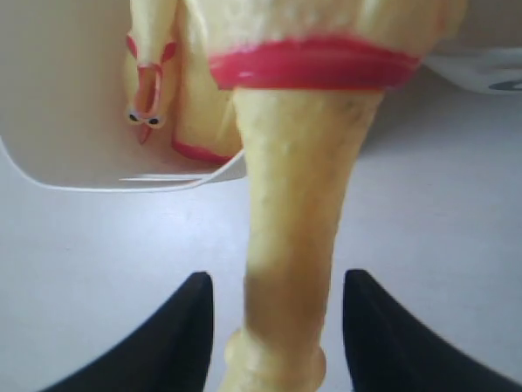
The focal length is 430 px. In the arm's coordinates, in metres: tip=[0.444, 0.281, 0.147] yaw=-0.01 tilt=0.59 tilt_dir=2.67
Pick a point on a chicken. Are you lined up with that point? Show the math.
Chicken: at (309, 65)
Spot straight below the gripper: (276, 301)
Error right in the image ≈ 0.014 m
Error up in the image ≈ 0.062 m
Image right, in the arm's axes = (cos(yaw), sin(yaw)) = (cos(-0.01), sin(-0.01)) = (1.000, -0.010)
Image up, in the arm's axes = (-sin(yaw), cos(yaw)) = (0.010, 1.000)
Move = error right × image right + error up × image up = 0.014 × (1.000, -0.010) + 0.062 × (0.010, 1.000) = (0.015, 0.062) m
Target = tip + move = (0.444, 0.281) + (0.015, 0.062) = (0.459, 0.343) m
Distance to move = √(0.015² + 0.062²) = 0.064 m
Lined up (within 0.02 m)? 0.064 ≥ 0.02, so no
